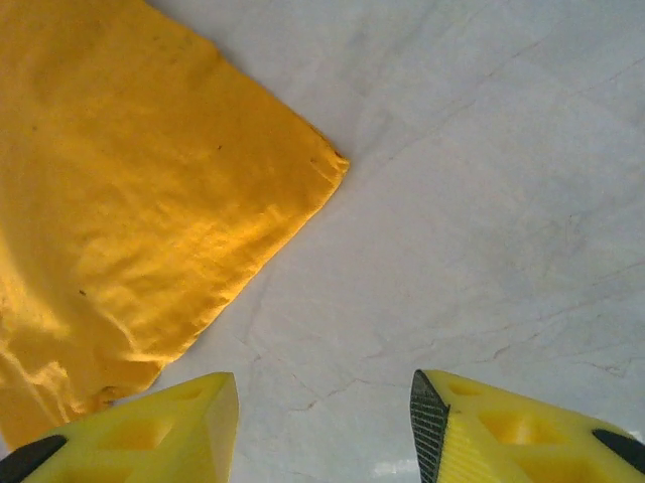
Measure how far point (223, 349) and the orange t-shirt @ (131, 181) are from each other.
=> The actual distance between point (223, 349) and the orange t-shirt @ (131, 181) is close to 0.152 m.
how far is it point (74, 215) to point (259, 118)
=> Straight-line distance, point (74, 215) to point (259, 118): 0.181 m.
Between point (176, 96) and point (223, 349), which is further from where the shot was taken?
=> Of the pair point (223, 349) and point (176, 96), the one farther out is point (223, 349).
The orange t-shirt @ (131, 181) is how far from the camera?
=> Seen from the camera, the orange t-shirt @ (131, 181) lies at a depth of 0.303 m.
